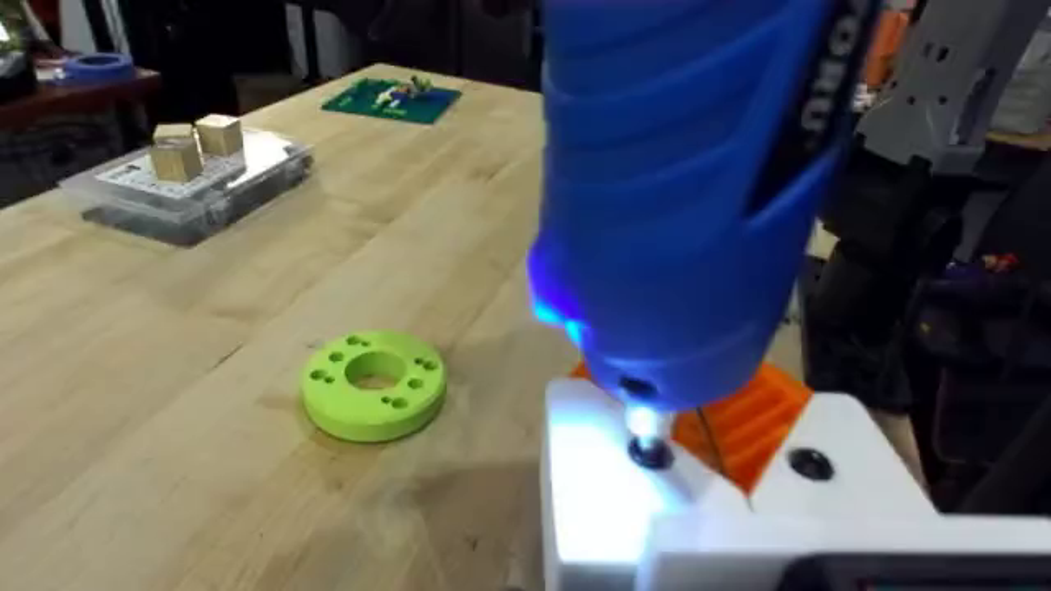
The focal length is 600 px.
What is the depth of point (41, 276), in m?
0.463
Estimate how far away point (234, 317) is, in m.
0.442
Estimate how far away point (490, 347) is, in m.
0.438
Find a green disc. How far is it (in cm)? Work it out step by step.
Location: (373, 376)
Edge pixels: (301, 386), (444, 386)
Size in pixels = 444 - 301 = 143 px
Real size: about 8.6 cm
Depth = focal length * real size / size in pixels = 600 * 8.6 / 143 = 36.1 cm
